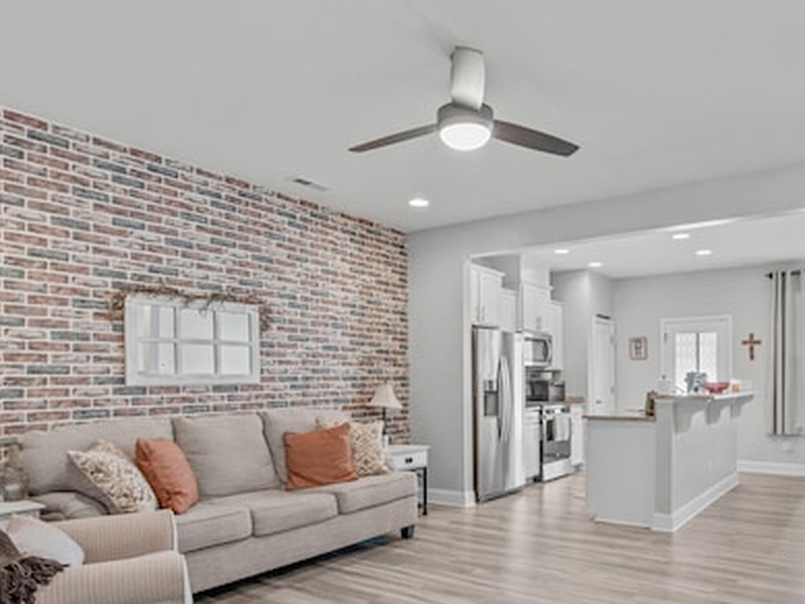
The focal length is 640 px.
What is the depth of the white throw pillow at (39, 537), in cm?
221.1
